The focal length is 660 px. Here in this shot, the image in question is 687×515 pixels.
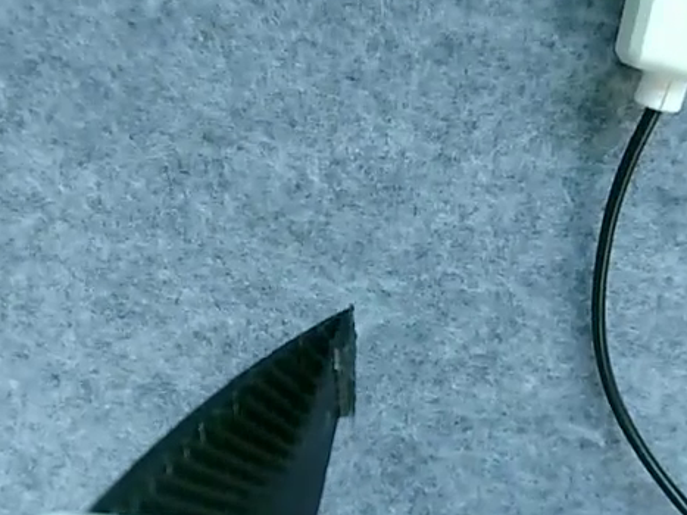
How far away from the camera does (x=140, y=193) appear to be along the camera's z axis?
7.29 inches

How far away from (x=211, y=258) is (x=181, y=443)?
9.7 cm

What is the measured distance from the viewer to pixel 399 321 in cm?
18.2

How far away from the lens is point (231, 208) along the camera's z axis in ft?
0.595

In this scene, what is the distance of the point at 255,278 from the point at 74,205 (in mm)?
54

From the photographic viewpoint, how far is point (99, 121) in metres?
0.181

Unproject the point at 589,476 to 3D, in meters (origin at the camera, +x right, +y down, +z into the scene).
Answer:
(0.069, 0.061, 0.185)

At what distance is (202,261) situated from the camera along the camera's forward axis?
188 millimetres

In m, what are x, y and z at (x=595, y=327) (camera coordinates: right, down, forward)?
(0.064, 0.018, 0.166)

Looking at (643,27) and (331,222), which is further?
(331,222)

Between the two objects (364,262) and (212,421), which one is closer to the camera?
(212,421)

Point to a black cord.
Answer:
[600,286]

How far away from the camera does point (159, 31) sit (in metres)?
0.171

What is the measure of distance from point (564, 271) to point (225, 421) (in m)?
0.103

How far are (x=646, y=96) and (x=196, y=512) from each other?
11.7cm

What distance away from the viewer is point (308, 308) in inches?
7.33

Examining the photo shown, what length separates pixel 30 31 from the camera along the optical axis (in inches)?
6.99

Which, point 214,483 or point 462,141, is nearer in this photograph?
point 214,483
